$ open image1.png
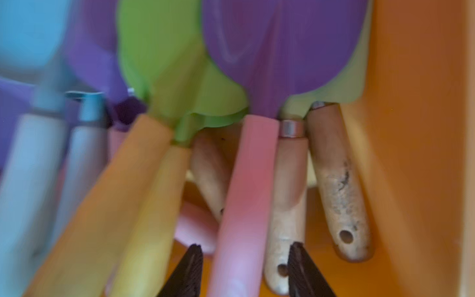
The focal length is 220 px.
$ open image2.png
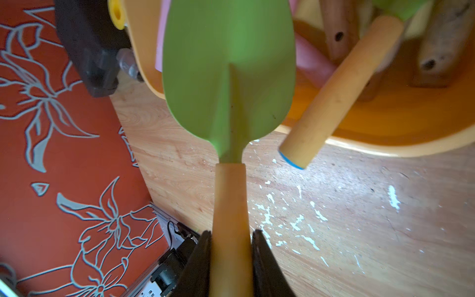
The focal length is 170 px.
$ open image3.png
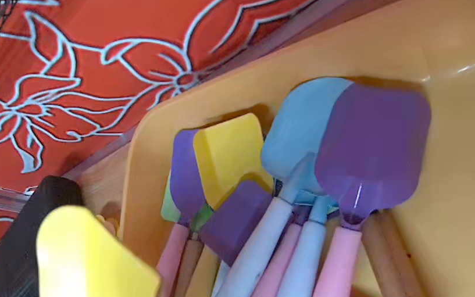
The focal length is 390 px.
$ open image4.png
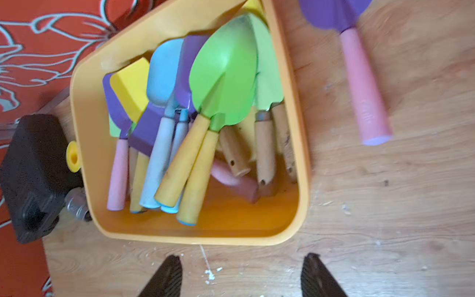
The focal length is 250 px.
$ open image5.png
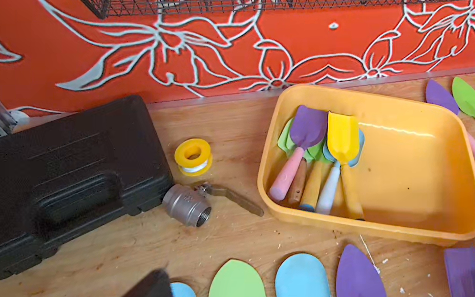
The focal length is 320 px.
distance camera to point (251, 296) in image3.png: 31.5 centimeters.
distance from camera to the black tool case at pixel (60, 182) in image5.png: 54.0 centimeters.
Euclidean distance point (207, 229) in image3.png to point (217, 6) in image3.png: 21.8 centimeters.
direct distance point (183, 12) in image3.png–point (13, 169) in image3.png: 46.5 centimeters.
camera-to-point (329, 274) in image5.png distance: 48.3 centimeters.
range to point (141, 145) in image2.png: 56.8 centimeters.
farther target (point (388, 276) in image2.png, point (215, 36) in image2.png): Point (388, 276) in image2.png.
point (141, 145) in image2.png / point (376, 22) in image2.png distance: 61.6 centimeters.
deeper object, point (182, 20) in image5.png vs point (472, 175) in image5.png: Point (182, 20) in image5.png.
